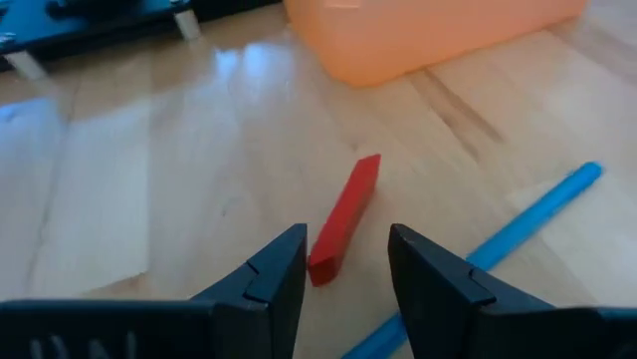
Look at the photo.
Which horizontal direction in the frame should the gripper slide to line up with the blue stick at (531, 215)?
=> right
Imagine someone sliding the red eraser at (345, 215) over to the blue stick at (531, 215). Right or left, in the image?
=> right
